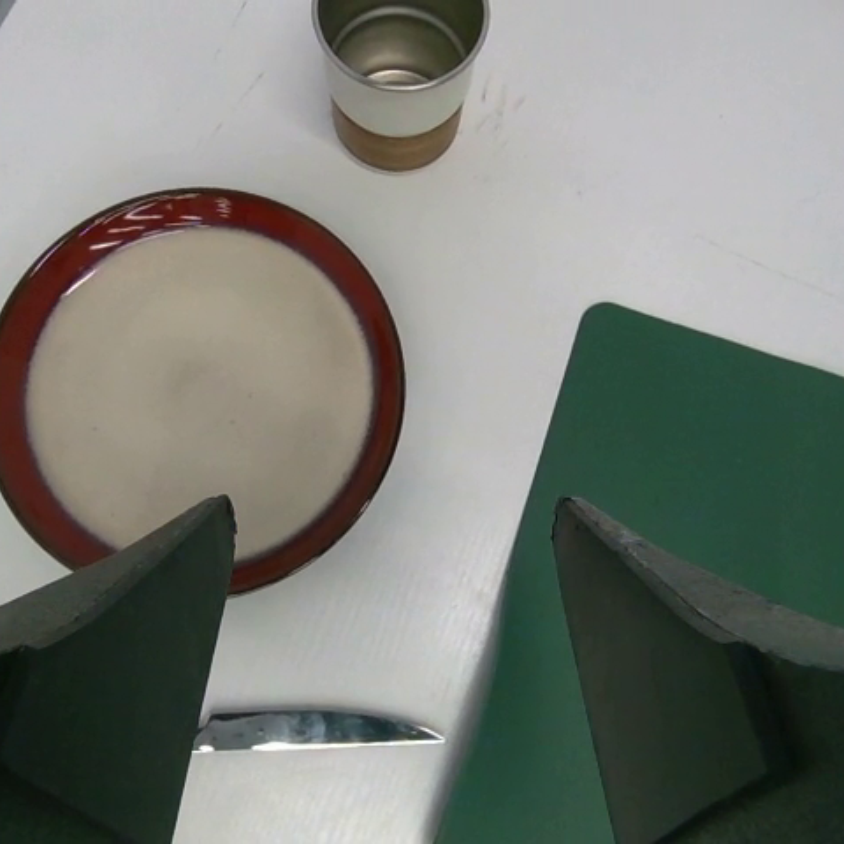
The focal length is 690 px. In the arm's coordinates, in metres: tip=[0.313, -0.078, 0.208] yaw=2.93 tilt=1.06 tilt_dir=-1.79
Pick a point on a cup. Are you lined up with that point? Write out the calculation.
Cup: pixel (400, 90)
Spot straight below the gripper: (388, 535)
Gap right in the picture: about 0.003 m
Gap up in the picture: about 0.186 m
Picture right, in the arm's axes = (cos(yaw), sin(yaw)) = (cos(2.93), sin(2.93)) = (-0.978, 0.210)
Picture up, in the arm's axes = (-sin(yaw), cos(yaw)) = (-0.210, -0.978)
Move = gap right * picture right + gap up * picture up = 0.003 * (-0.978, 0.210) + 0.186 * (-0.210, -0.978) = (-0.042, -0.181) m
Goal = tip + move = (0.313, -0.078) + (-0.042, -0.181) = (0.271, -0.259) m
Distance to move = sqrt((-0.042)^2 + (-0.181)^2) = 0.186 m
Lined up (within 0.02 m)? 0.186 >= 0.02, so no
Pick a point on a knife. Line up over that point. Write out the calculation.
Knife: pixel (317, 728)
Spot straight below the gripper: (388, 535)
Gap right in the picture: about -0.034 m
Gap up in the picture: about -0.091 m
Picture right, in the arm's axes = (cos(yaw), sin(yaw)) = (cos(2.93), sin(2.93)) = (-0.978, 0.210)
Picture up, in the arm's axes = (-sin(yaw), cos(yaw)) = (-0.210, -0.978)
Move = gap right * picture right + gap up * picture up = -0.034 * (-0.978, 0.210) + (-0.091) * (-0.210, -0.978) = (0.052, 0.082) m
Goal = tip + move = (0.313, -0.078) + (0.052, 0.082) = (0.365, 0.004) m
Distance to move = sqrt(0.052^2 + 0.082^2) = 0.097 m
Lined up before moving (within 0.02 m)? 0.097 >= 0.02, so no
